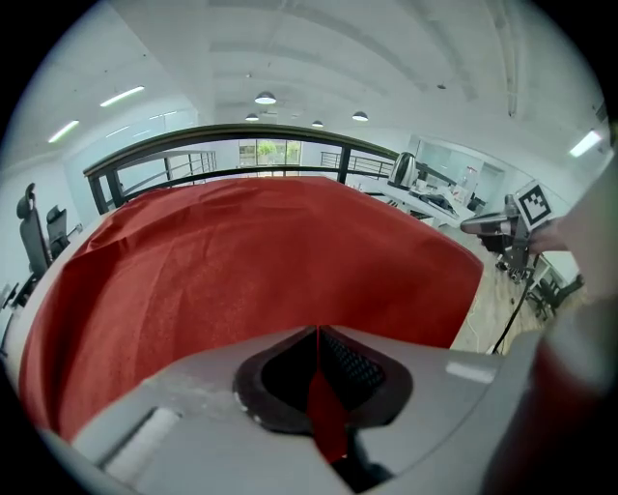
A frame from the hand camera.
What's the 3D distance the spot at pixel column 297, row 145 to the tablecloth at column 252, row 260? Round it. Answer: approx. 848 centimetres
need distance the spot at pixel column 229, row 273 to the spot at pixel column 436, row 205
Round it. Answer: approx. 83 centimetres
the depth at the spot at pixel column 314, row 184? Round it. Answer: approx. 53 centimetres
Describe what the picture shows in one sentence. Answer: A fisheye view from a gripper looks over a table covered in red cloth in a bright, white office with chairs, ceiling lights and a window in the background.
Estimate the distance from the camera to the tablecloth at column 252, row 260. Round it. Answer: approx. 19 centimetres
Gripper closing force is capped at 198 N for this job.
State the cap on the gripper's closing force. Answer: 198 N
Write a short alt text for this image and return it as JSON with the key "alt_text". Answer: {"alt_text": "Fisheye view of a gripper above a red-covered table in a white office"}
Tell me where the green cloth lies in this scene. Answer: The cloth is red, and it's on the table.
